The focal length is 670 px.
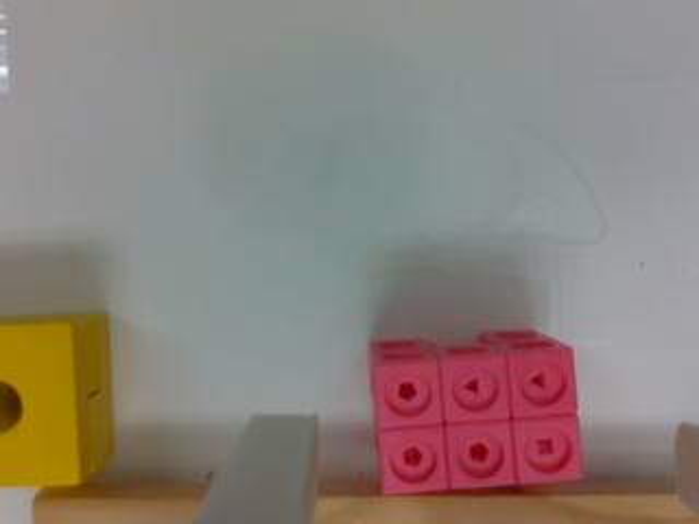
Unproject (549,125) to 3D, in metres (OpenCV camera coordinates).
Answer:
(0.068, -0.046, 0.229)

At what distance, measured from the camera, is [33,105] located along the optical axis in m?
0.227

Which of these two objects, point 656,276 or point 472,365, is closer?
point 472,365

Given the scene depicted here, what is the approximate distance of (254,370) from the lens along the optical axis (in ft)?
0.761

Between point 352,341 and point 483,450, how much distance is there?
5.7 cm

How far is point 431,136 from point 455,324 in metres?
0.065

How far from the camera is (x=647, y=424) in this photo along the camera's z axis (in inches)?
9.20

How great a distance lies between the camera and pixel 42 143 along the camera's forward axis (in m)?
0.227

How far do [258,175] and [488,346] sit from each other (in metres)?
0.095

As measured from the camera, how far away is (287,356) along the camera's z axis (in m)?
0.232

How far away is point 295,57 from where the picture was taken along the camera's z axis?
0.227 m

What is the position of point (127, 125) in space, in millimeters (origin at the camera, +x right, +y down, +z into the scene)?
(-75, -46, 228)

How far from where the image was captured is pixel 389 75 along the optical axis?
0.228 metres

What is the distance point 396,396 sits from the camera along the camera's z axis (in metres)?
0.197

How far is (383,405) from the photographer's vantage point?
0.196 m

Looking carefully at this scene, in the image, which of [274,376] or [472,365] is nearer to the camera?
[472,365]

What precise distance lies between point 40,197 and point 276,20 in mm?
100

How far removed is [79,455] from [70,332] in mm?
38

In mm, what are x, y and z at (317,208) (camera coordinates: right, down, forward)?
(-11, -18, 230)

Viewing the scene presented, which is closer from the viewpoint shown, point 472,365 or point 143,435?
point 472,365

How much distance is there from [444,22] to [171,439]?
0.558 ft
